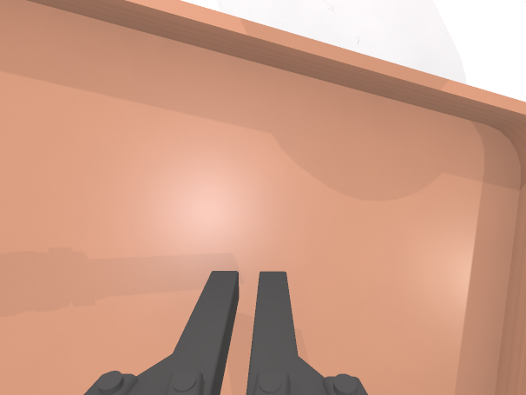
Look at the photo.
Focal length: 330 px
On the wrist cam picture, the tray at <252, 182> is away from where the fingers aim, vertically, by 3 cm up.
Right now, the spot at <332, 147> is 6 cm from the gripper tips.
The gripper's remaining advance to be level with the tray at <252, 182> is 2 cm.
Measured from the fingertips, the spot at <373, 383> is 7 cm away.
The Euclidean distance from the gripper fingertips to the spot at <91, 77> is 9 cm.
